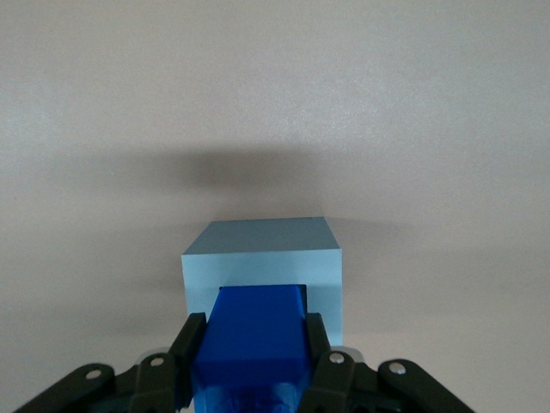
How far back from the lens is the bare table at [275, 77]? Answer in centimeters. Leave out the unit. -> 23.7
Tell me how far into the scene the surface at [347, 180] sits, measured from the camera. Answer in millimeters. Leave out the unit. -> 252
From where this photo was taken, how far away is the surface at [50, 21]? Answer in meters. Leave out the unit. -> 0.232
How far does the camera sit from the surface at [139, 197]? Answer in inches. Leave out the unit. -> 10.1
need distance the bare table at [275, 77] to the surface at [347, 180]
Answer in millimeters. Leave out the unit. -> 92
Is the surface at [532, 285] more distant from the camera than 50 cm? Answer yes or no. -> no
